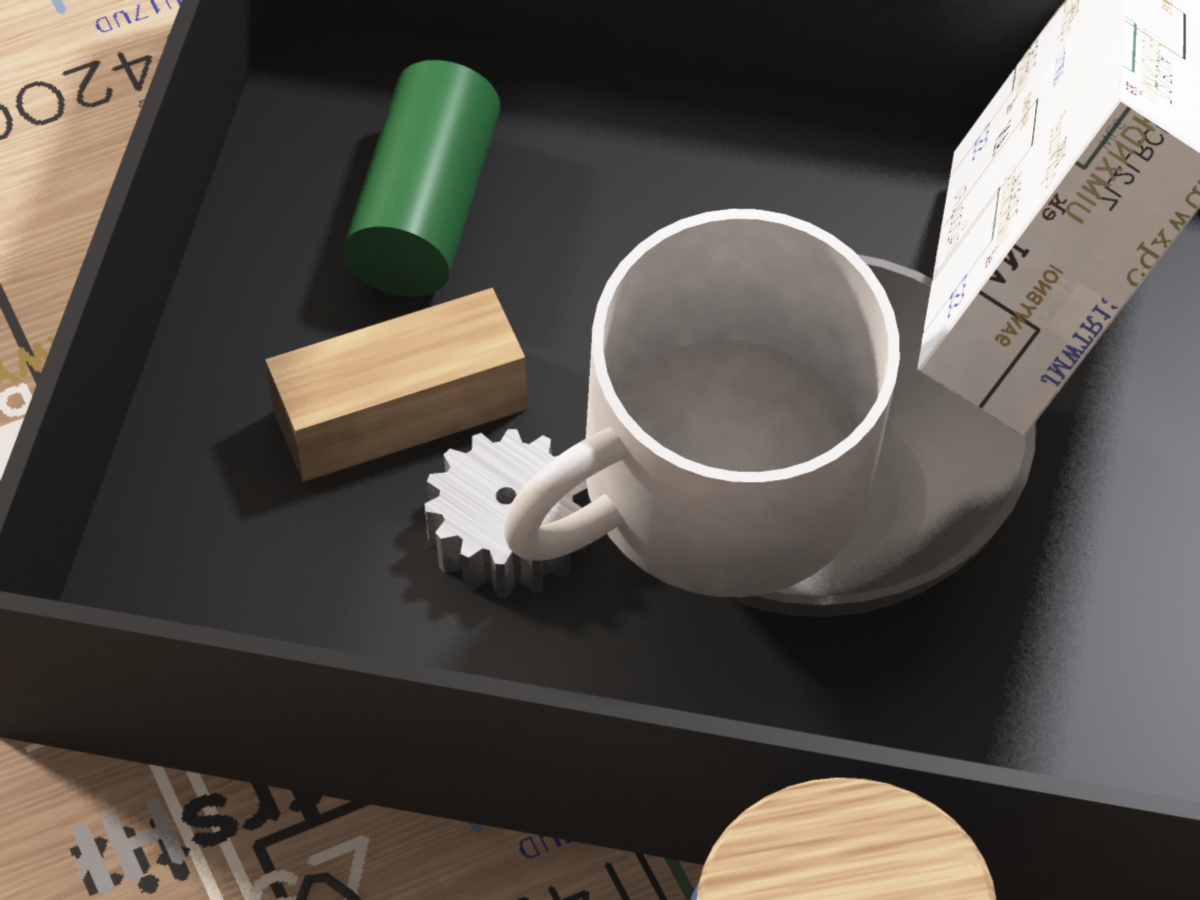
viewer distance to the mug @ (729,391) - 112.1 cm.
viewer distance to the spot at (572,384) - 119.6 cm.
viewer distance to the cylinder @ (422,179) - 120.2 cm.
viewer distance to the spot at (322,584) - 115.4 cm.
viewer distance to the gear @ (483,507) - 114.7 cm.
viewer distance to the block @ (398,384) - 116.4 cm.
the gear @ (483,507) ↔ the mug @ (729,391) distance - 8.6 cm.
